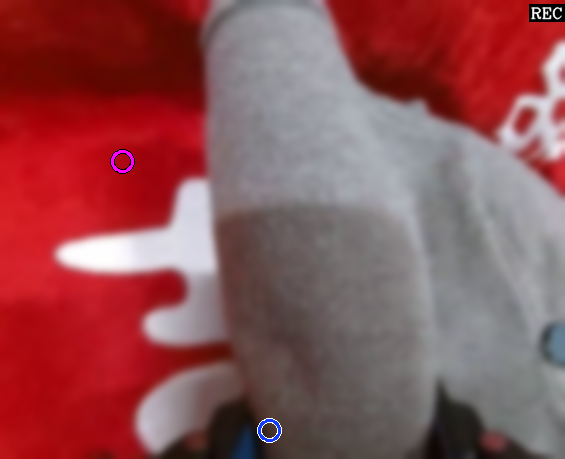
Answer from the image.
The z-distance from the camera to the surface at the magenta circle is 232 mm.
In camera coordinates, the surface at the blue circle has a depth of 86 mm.
